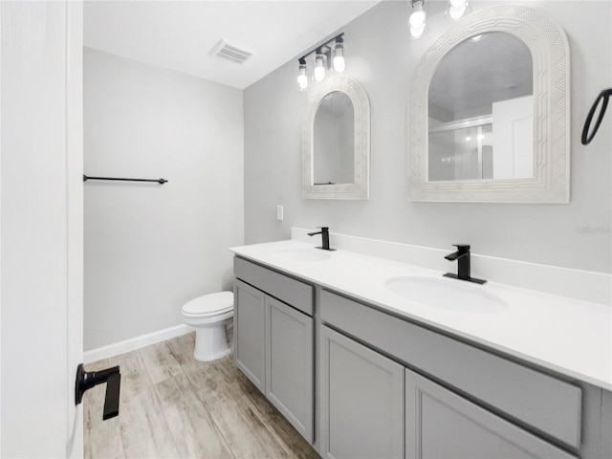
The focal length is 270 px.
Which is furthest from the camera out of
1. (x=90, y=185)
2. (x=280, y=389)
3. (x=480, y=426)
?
(x=90, y=185)

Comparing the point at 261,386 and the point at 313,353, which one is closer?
the point at 313,353

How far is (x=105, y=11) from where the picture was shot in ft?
5.44

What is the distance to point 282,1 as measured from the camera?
157 centimetres

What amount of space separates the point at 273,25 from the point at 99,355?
2.70m

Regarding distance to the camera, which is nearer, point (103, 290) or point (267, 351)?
point (267, 351)

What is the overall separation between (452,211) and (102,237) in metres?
2.39

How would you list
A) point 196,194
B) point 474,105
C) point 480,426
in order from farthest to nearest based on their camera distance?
point 196,194, point 474,105, point 480,426

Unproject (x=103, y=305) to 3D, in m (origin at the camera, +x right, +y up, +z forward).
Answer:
(-1.57, -0.59, 2.14)

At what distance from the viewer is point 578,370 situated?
585 millimetres

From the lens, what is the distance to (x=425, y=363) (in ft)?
2.79

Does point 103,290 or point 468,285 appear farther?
point 103,290

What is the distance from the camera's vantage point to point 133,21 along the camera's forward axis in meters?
1.74

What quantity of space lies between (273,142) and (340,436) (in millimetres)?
2111

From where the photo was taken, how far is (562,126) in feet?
3.27

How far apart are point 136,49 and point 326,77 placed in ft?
4.73

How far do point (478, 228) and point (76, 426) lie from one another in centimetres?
145

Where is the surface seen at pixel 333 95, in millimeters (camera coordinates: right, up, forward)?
(184, 909, 1859)

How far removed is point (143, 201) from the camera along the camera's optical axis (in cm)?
228

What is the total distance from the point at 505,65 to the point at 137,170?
8.03 ft

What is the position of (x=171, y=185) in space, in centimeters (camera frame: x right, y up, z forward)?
(-117, 38, 239)

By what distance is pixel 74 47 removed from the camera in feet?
1.62

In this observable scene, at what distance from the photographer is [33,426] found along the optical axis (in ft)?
0.95
